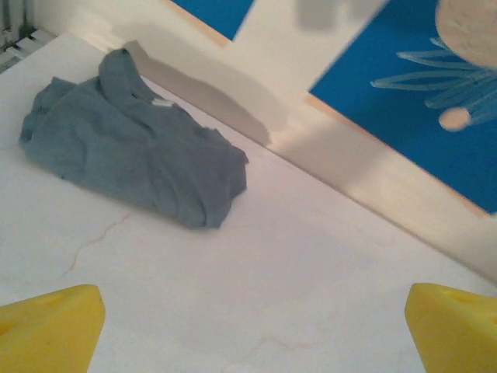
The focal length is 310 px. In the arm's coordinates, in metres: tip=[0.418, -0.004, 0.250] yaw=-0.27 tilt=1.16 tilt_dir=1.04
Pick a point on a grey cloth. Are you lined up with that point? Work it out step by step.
Grey cloth: pixel (99, 132)
Spot straight below the gripper: (113, 371)
Gap right in the picture ≈ -0.076 m
Gap up in the picture ≈ 0.207 m
Picture right, in the arm's axes = (cos(yaw), sin(yaw)) = (cos(-0.27), sin(-0.27)) = (0.964, -0.267)
Picture up, in the arm's axes = (-sin(yaw), cos(yaw)) = (0.267, 0.964)
Move = gap right × picture right + gap up × picture up = -0.076 × (0.964, -0.267) + 0.207 × (0.267, 0.964) = (-0.018, 0.220) m
Goal = tip + move = (0.418, -0.004) + (-0.018, 0.220) = (0.400, 0.216) m
Distance to move = √((-0.018)² + 0.220²) = 0.221 m
Lined up (within 0.02 m)? 0.221 ≥ 0.02, so no
